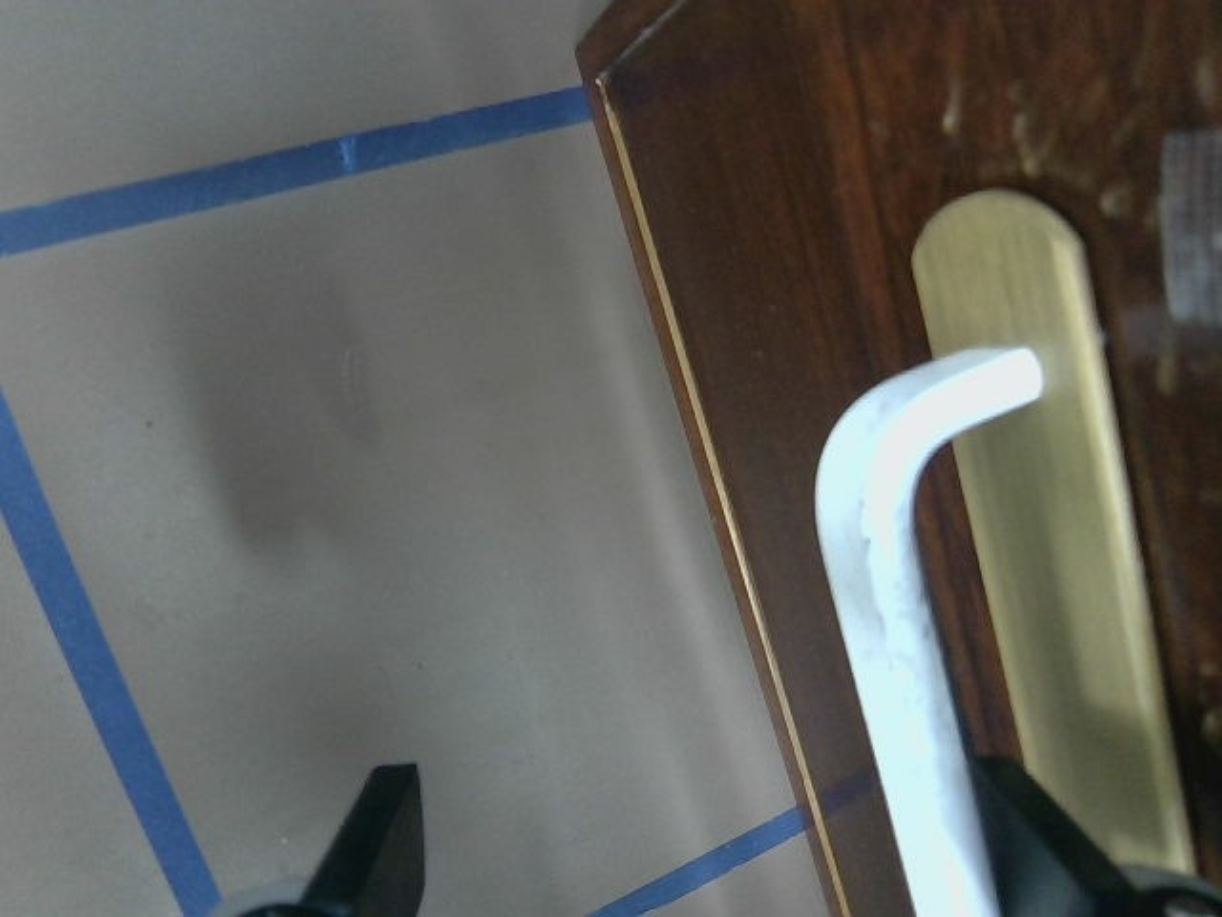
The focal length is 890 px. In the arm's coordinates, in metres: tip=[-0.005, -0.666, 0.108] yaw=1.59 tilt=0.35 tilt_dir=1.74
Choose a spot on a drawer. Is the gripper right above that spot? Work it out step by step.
Drawer: at (781, 384)
Where the gripper would land: (530, 633)
Error right in the image ~ 0.041 m
Error up in the image ~ 0.072 m
Image right, in the arm's axes = (cos(yaw), sin(yaw)) = (cos(1.59), sin(1.59)) = (-0.019, 1.000)
Image up, in the arm's axes = (-sin(yaw), cos(yaw)) = (-1.000, -0.019)
Move = error right * image right + error up * image up = 0.041 * (-0.019, 1.000) + 0.072 * (-1.000, -0.019) = (-0.073, 0.040) m
New position = tip + move = (-0.005, -0.666) + (-0.073, 0.040) = (-0.078, -0.626) m
Distance to move = sqrt((-0.073)**2 + 0.040**2) = 0.083 m
Lined up (within 0.02 m)? 0.083 >= 0.02, so no
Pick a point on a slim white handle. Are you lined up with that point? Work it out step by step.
Slim white handle: at (898, 629)
Where the gripper would land: (530, 633)
Error right in the image ~ 0.015 m
Error up in the image ~ 0.036 m
Image right, in the arm's axes = (cos(yaw), sin(yaw)) = (cos(1.59), sin(1.59)) = (-0.019, 1.000)
Image up, in the arm's axes = (-sin(yaw), cos(yaw)) = (-1.000, -0.019)
Move = error right * image right + error up * image up = 0.015 * (-0.019, 1.000) + 0.036 * (-1.000, -0.019) = (-0.036, 0.014) m
New position = tip + move = (-0.005, -0.666) + (-0.036, 0.014) = (-0.041, -0.652) m
Distance to move = sqrt((-0.036)**2 + 0.014**2) = 0.039 m
Lined up (within 0.02 m)? 0.039 >= 0.02, so no
